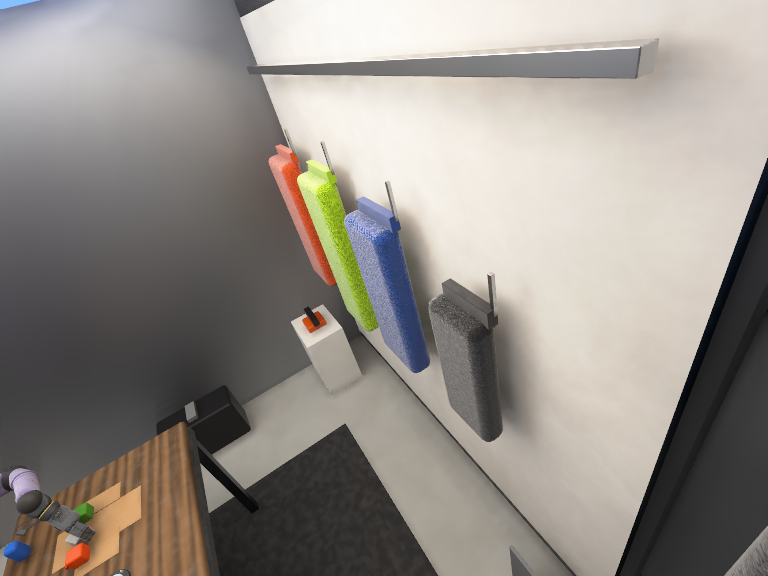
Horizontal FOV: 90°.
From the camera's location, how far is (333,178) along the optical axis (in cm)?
138.7

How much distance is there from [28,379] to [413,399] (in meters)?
2.196

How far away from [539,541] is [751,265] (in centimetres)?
180.0

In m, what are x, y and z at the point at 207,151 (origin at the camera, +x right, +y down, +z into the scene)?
(-0.943, -0.730, 2.047)

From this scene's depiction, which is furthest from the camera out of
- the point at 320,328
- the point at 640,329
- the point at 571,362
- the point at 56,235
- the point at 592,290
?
the point at 320,328

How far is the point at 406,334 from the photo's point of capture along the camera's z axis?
1.319 meters

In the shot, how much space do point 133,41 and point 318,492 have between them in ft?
8.024

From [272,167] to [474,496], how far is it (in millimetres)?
1952

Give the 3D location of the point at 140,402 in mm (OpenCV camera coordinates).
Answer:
(-1565, 736, 2461)

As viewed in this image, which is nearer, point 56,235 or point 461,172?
point 461,172

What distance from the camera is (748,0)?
350 mm

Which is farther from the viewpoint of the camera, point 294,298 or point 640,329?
point 294,298

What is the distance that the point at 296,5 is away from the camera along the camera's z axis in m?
1.134

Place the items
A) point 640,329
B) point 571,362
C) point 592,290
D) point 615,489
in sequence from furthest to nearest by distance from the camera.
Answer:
point 615,489 > point 571,362 > point 592,290 > point 640,329

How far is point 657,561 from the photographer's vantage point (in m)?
1.044

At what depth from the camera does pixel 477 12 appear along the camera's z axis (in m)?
0.605

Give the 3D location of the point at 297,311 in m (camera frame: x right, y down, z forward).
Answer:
(-0.624, 0.170, 2.762)

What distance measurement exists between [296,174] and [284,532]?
1.870 m

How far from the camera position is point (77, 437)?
2353 mm

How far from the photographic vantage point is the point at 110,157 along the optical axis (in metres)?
1.852

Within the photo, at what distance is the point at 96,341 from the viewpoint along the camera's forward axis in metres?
2.174

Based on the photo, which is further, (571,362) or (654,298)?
(571,362)

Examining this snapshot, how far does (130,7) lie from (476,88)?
1.822m
